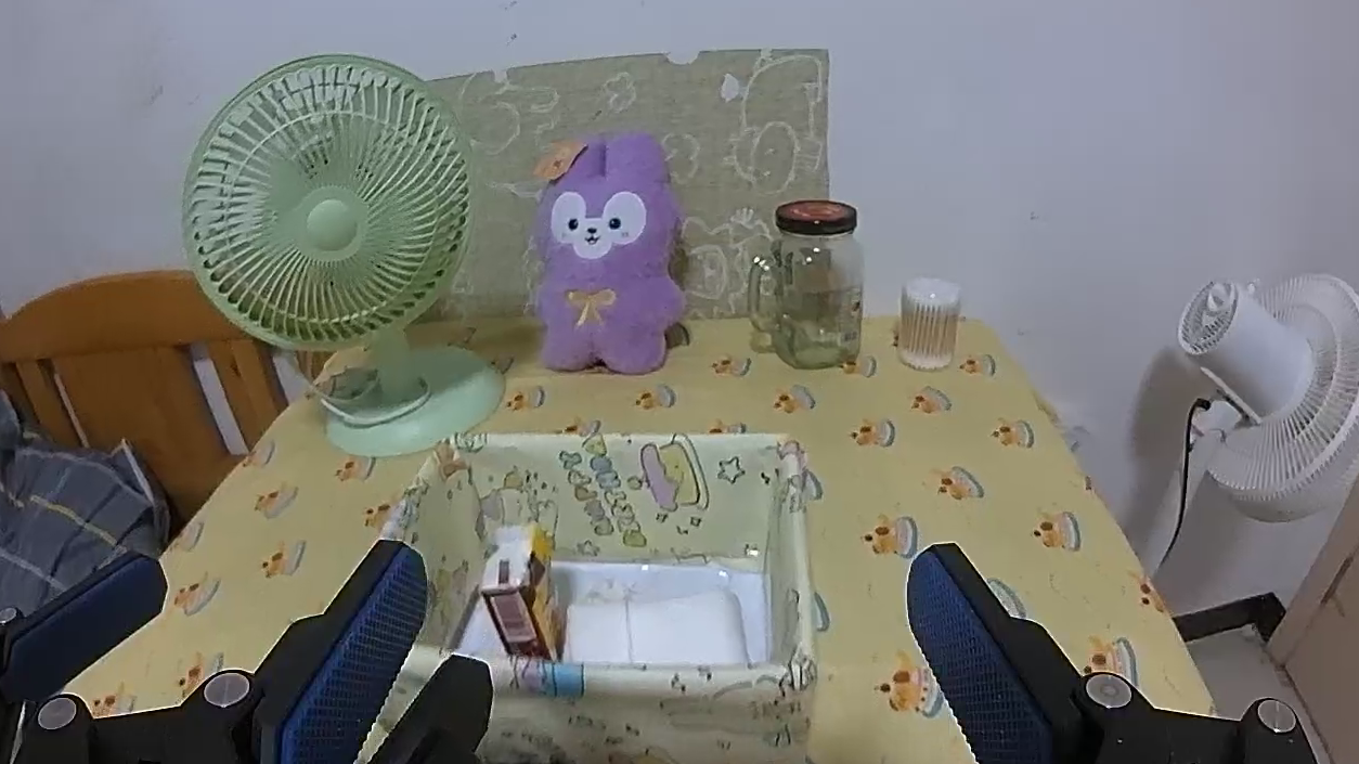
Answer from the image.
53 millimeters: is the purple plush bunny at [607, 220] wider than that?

Yes.

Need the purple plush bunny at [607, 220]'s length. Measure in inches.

Around 8.8 inches.

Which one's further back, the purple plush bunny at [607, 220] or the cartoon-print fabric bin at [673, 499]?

The purple plush bunny.

